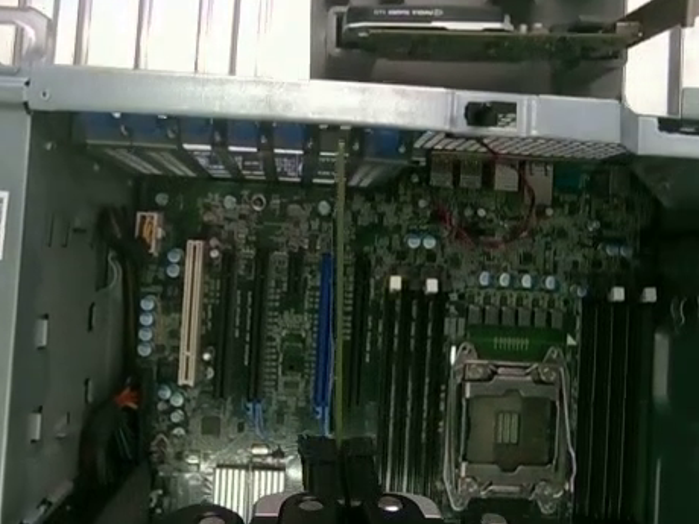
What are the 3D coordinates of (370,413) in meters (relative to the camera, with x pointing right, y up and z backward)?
(0.012, -0.093, -0.372)

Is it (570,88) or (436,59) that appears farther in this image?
(570,88)

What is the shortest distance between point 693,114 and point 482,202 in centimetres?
14.2

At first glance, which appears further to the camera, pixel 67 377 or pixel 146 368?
pixel 146 368

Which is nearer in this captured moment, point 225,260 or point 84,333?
point 84,333

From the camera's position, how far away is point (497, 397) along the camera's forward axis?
1.238 feet

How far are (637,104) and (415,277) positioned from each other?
0.198m

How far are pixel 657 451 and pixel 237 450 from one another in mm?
258

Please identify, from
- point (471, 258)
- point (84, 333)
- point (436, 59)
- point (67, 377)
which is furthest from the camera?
point (471, 258)

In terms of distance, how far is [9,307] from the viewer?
214 mm

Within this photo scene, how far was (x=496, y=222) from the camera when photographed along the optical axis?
380 millimetres

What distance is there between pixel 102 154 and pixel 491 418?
0.892 ft

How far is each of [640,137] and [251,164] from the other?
0.177m

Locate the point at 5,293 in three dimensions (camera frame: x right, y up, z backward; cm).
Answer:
(-12.8, -1.2, -21.4)

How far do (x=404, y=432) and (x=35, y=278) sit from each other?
23.5 centimetres

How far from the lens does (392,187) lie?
375mm

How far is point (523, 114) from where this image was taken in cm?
22.8

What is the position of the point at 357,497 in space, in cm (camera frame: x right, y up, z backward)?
(0.1, -4.5, -11.8)

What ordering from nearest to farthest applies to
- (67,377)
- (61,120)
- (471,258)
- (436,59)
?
(61,120), (67,377), (436,59), (471,258)

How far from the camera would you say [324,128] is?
244mm

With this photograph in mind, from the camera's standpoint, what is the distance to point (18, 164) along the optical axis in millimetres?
214

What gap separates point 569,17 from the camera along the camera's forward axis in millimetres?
396

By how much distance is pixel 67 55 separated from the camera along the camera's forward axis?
37.1 cm
